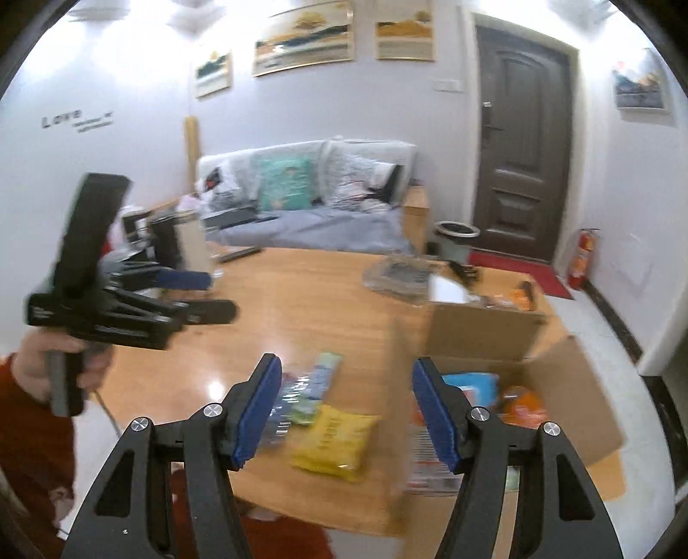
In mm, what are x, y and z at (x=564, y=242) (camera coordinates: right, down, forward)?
(1858, -418, 1610)

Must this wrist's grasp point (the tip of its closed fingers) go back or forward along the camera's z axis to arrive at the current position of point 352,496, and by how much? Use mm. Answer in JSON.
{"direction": "forward", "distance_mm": 107}

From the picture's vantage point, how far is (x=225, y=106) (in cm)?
165.9

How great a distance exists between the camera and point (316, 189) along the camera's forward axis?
1726mm

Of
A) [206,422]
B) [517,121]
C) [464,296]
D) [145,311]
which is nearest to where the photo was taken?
[206,422]

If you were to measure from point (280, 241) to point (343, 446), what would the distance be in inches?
45.25

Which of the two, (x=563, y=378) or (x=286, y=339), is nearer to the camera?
(x=563, y=378)

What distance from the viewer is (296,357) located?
0.437m

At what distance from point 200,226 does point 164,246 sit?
0.790 feet

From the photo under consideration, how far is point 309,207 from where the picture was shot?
66.53 inches

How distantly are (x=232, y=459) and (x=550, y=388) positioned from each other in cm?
28.8

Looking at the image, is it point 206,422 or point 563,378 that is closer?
point 206,422

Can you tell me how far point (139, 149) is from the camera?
4.432 feet

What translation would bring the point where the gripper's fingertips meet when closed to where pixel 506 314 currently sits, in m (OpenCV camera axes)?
(0.163, -0.015, 0.099)

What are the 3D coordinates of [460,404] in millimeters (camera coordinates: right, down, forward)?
(41, 39, 80)

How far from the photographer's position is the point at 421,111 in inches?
56.09

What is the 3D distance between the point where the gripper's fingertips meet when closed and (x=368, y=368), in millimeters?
300

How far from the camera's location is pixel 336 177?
5.397 ft

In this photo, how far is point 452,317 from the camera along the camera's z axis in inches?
9.60

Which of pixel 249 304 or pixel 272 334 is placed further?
pixel 249 304

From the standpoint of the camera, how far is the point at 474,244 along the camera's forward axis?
6.604 feet

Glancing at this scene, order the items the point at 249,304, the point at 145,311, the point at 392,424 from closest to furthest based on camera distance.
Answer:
1. the point at 145,311
2. the point at 392,424
3. the point at 249,304

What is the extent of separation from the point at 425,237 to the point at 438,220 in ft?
2.499

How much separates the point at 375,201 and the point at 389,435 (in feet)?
4.846

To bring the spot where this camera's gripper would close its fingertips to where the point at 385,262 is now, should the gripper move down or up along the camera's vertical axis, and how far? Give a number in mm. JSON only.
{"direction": "up", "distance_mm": 113}

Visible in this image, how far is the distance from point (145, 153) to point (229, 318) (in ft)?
7.157

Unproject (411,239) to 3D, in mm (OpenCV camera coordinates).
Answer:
(317, -245, 1183)
